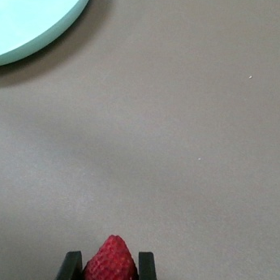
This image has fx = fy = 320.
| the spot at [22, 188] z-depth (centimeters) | 23.0 |
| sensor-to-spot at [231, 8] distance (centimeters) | 27.3 |
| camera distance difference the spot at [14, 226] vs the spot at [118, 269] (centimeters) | 7.7 |
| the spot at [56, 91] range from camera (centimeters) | 27.4 |
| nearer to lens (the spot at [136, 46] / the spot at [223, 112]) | spot at [223, 112] |
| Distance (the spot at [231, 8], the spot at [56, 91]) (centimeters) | 16.5 |
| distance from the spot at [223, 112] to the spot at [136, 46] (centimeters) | 10.4 |
